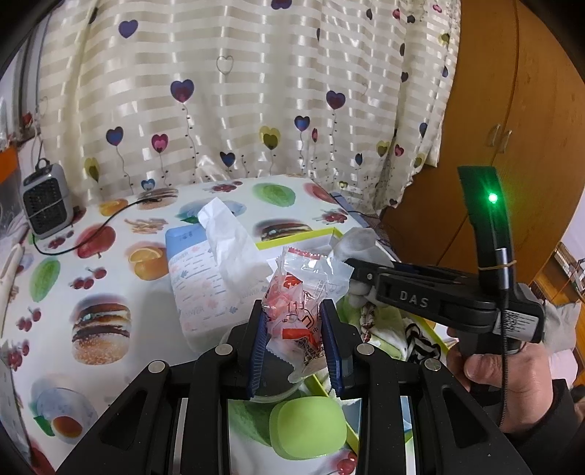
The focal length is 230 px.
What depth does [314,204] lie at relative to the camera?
45.1cm

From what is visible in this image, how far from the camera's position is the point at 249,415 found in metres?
0.161

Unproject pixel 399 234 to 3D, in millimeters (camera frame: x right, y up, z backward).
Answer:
(531, 70, -1031)

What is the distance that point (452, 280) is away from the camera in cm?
12.7

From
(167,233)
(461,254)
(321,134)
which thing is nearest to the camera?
(167,233)

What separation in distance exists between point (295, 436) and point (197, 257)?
173mm

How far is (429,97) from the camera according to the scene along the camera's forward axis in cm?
59.3

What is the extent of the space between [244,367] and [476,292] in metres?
0.129

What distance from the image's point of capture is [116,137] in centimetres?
35.6

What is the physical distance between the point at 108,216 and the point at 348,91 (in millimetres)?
742

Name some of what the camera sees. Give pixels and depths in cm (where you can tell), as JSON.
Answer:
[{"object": "clear plastic packet", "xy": [300, 296]}, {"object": "wooden wardrobe", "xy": [512, 128]}, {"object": "blue tissue pack", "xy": [205, 278], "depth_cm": 18.6}, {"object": "small grey heater", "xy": [46, 199]}, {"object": "sock", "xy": [360, 238], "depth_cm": 21.1}, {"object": "green lid", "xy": [307, 428], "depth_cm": 11.4}]

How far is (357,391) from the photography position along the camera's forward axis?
0.218 feet

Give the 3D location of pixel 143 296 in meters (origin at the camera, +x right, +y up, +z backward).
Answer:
(-0.182, -0.059, -0.230)

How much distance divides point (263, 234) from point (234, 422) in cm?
27.3

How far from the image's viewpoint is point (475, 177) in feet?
0.312

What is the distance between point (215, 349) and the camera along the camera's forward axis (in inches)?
3.09

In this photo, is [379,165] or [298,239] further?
[379,165]

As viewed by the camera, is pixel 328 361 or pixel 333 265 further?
pixel 333 265
